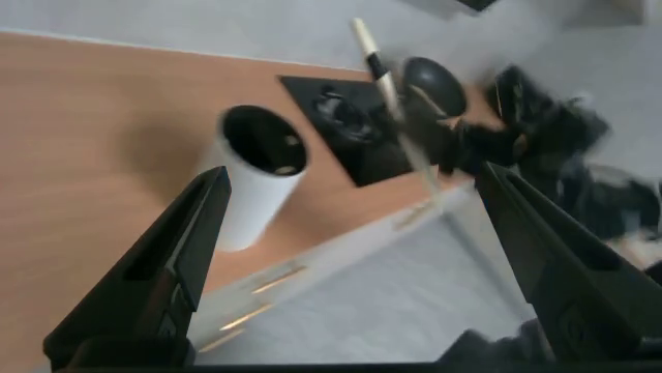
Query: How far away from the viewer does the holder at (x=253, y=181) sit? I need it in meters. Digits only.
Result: 0.402
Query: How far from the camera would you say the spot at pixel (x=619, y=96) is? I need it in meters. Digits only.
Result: 1.554
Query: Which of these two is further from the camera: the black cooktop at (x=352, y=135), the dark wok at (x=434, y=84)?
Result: dark wok
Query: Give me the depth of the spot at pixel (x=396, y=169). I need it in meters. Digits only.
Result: 0.946
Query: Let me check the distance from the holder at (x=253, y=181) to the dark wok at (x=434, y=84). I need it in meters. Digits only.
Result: 0.927
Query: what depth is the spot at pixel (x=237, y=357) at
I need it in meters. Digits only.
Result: 1.169
